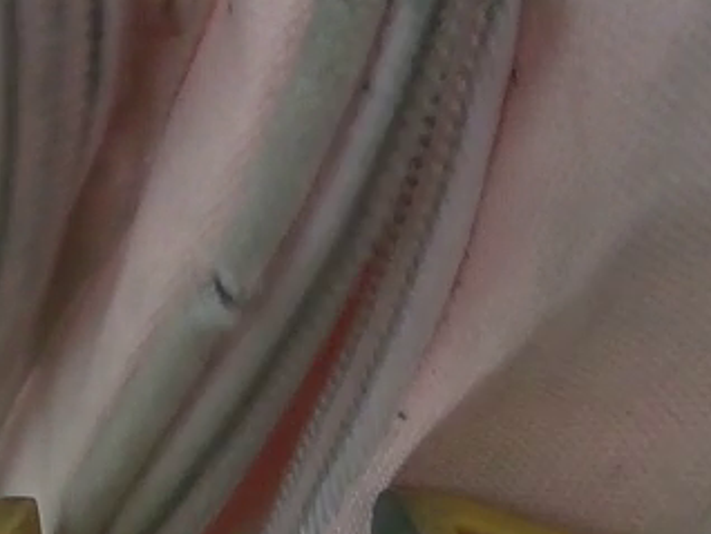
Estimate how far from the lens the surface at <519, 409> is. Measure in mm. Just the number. 87
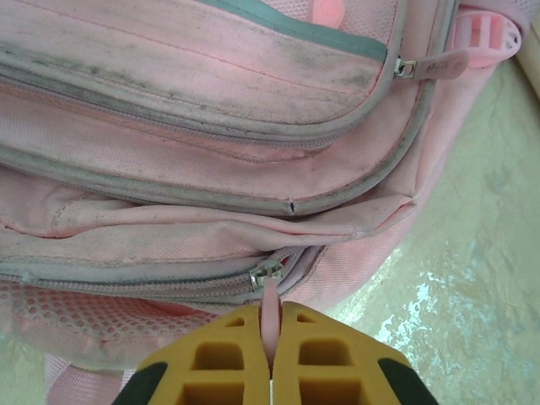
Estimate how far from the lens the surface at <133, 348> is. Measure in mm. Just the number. 117
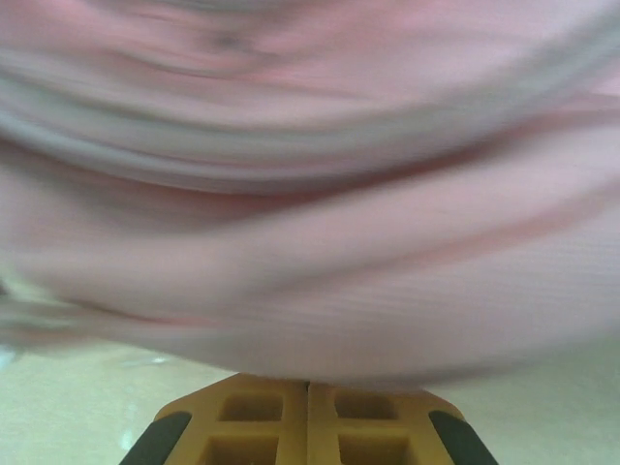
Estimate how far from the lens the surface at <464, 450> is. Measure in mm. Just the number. 54
